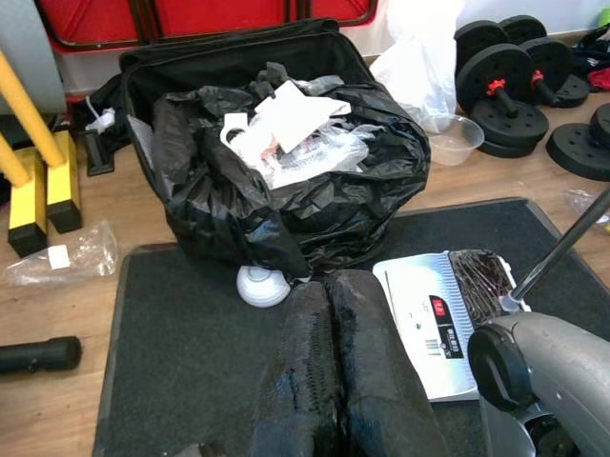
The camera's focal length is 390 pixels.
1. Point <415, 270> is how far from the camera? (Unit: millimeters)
763
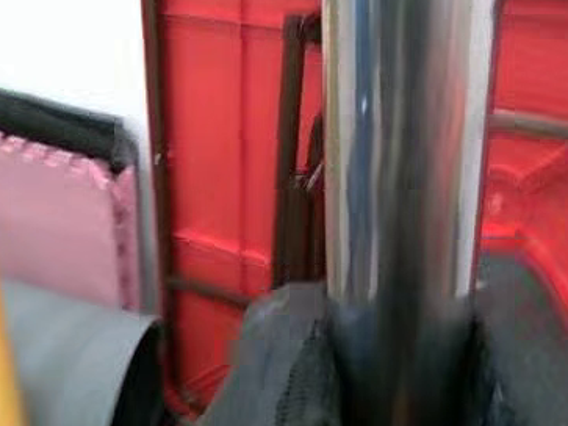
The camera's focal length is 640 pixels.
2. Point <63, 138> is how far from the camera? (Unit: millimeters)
931
